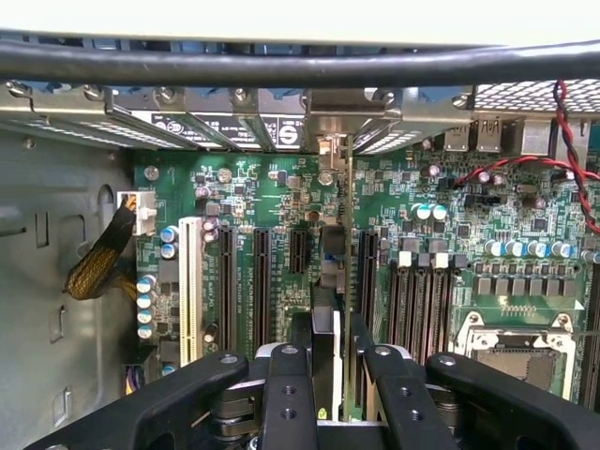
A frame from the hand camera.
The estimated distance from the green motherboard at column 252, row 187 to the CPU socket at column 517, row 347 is 0.19 m.
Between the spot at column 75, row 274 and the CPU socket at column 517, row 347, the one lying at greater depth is the CPU socket at column 517, row 347.
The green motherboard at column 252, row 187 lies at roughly 0.21 m from the camera.
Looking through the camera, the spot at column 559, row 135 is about 0.18 m away.
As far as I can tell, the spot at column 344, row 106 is 0.10 m from the camera.
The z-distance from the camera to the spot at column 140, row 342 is 0.22 m.
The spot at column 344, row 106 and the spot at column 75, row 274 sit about 0.13 m from each other.
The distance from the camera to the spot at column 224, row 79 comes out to 0.07 m.
